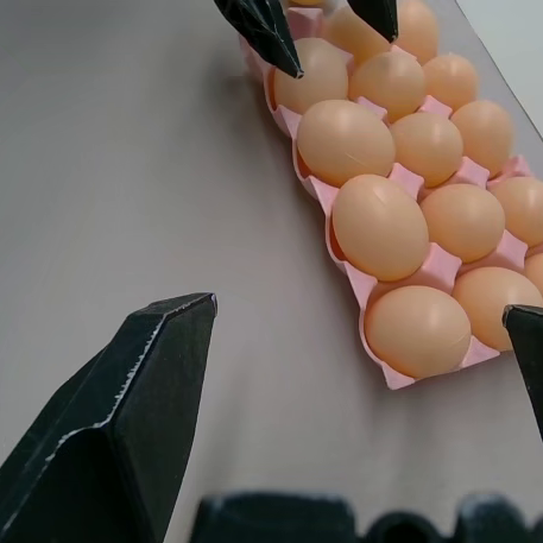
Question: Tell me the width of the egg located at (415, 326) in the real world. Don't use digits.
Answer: Four centimetres

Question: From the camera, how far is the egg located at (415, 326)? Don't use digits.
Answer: Nineteen centimetres

